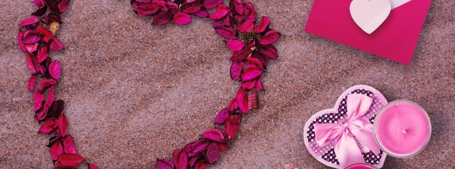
**Question:** How far off is point (x=197, y=13) from whoever took this picture in mm?
**Answer:** 712 mm

**Question:** How far is the pink candle at (x=402, y=128) from me, looking through this camera in mm?
**Answer:** 664 mm

**Question:** What's the camera's distance to point (x=281, y=112) in mm?
**Answer:** 717 mm

**Question:** Estimate how far from the lens point (x=298, y=141) is. [mm]
**Answer:** 715 mm

**Question:** distance camera point (x=0, y=88)
[mm]
**Answer:** 720 mm

**Question:** Measure how far the pink candle at (x=402, y=128) and point (x=281, y=112) are from each other. [mm]
**Answer:** 148 mm

